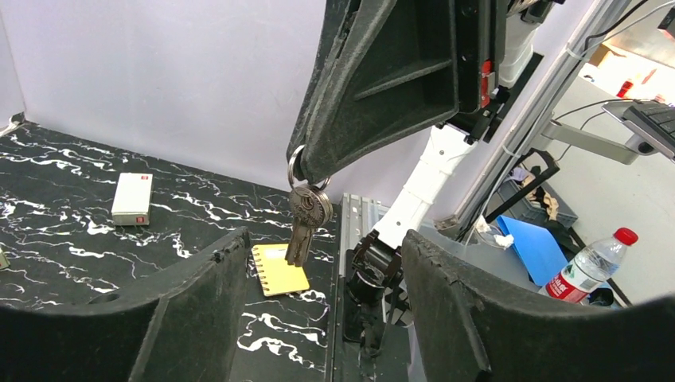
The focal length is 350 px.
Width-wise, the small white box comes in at 58 mm.
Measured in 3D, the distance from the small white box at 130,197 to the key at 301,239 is 577 mm.
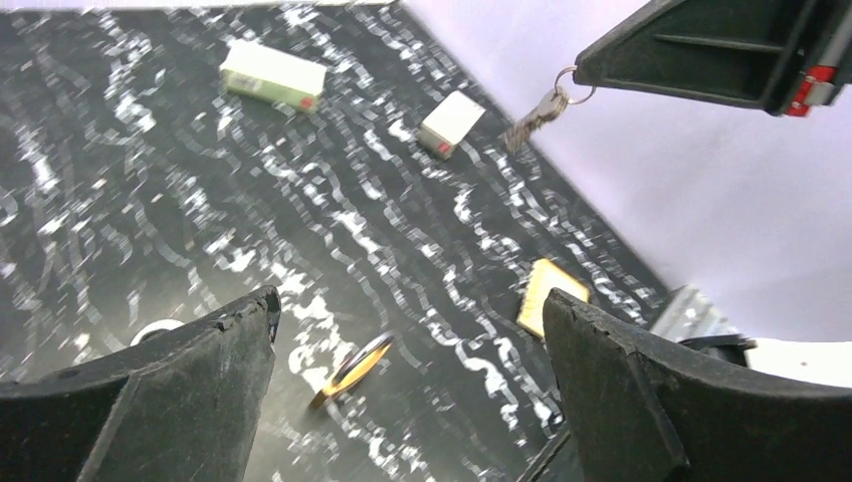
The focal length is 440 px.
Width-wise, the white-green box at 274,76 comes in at 66 mm.
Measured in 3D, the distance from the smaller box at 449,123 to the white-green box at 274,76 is 237 mm.
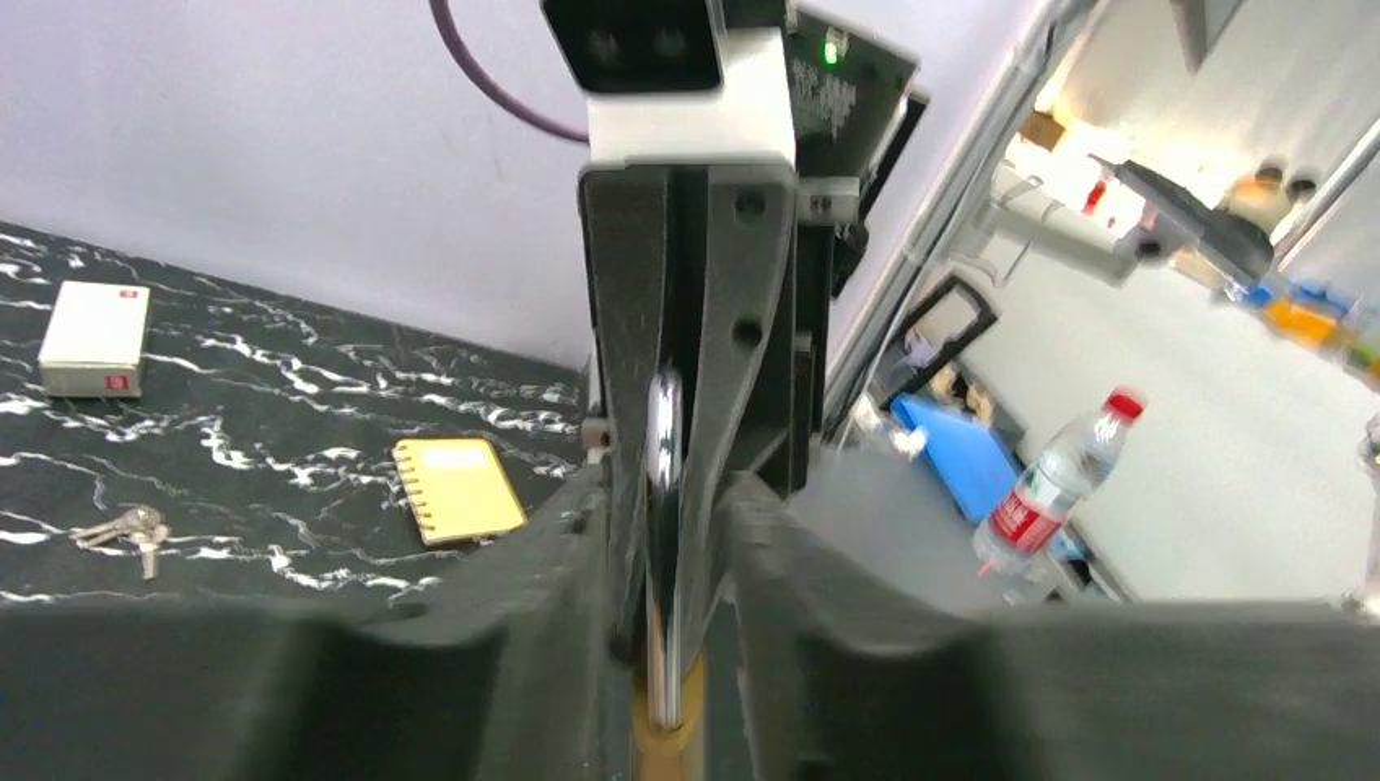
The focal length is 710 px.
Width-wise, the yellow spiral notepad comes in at 85 mm.
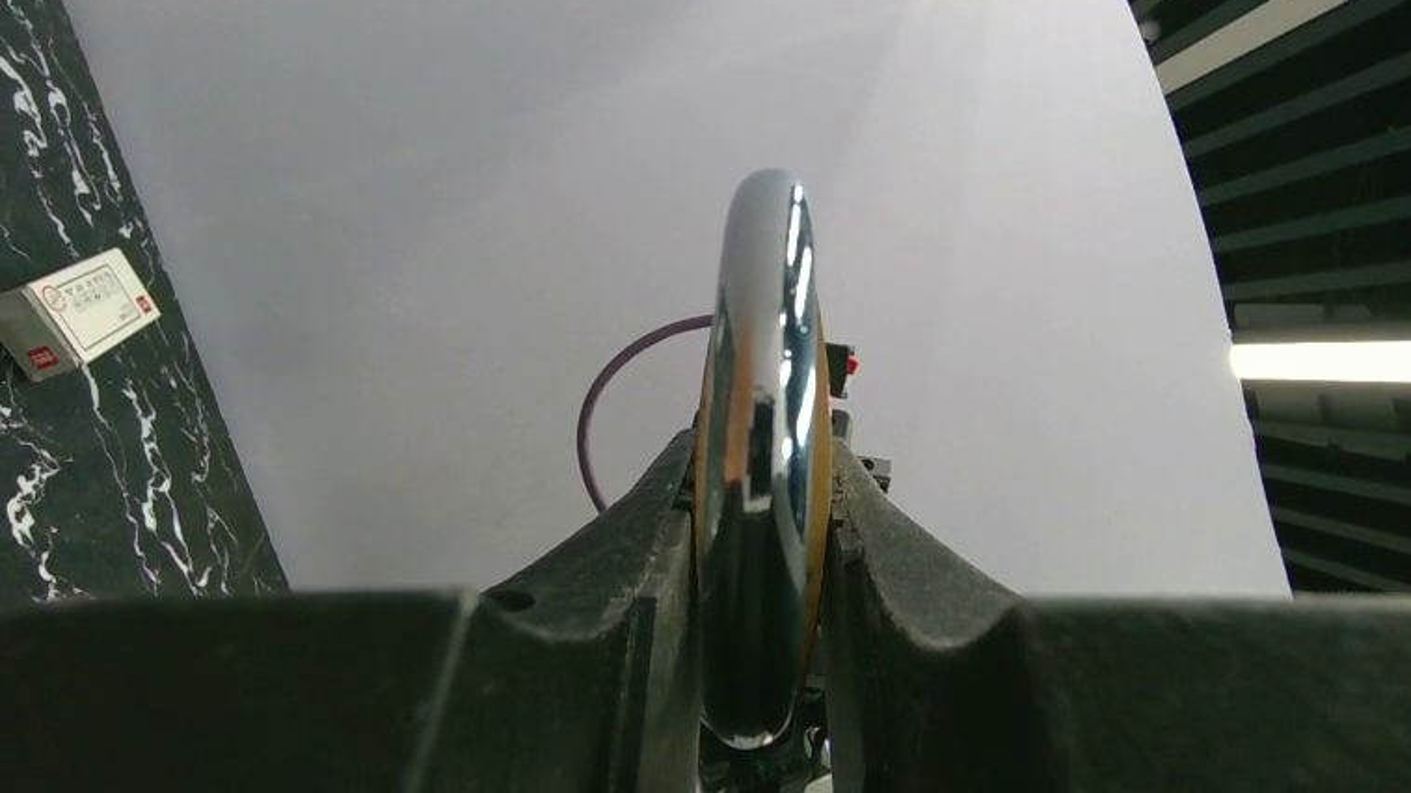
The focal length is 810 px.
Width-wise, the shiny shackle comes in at 18 mm.
